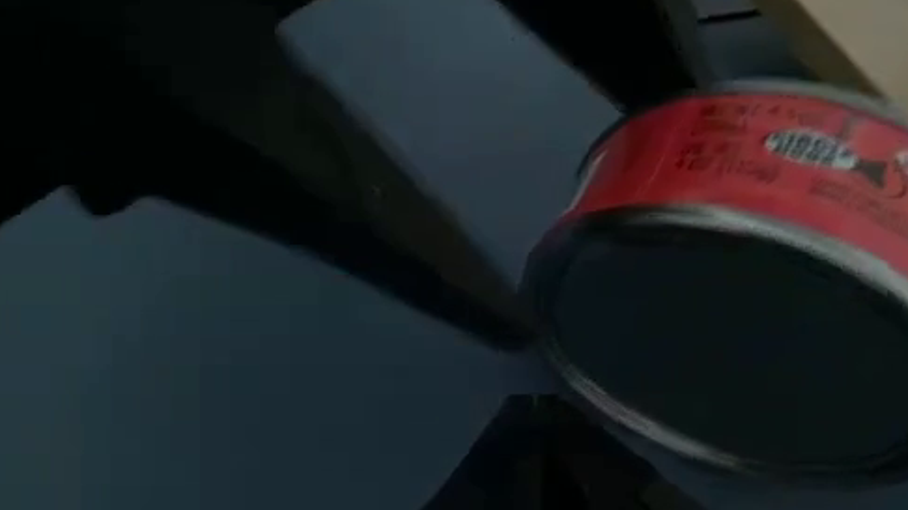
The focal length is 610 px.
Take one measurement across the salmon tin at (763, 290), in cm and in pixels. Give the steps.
Real size ~ 7.5 cm
Opposite edges: (737, 469), (795, 83)
Size in pixels = sqrt((795 - 737)**2 + (469 - 83)**2) = 390 px
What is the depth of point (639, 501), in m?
0.07
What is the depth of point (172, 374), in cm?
15.7
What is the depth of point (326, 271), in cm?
17.6
